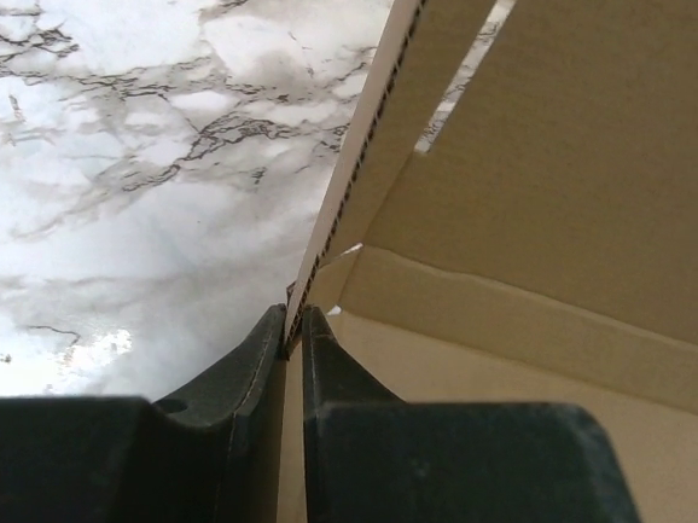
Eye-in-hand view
Is the box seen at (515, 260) still farther away than 3.3 centimetres along the line the tool tip is pointing? (yes/no) Answer: No
Estimate how far the box sits to the left or right of the gripper tips. A rough figure will do. Tell me briefly. Answer: 7 centimetres to the right.
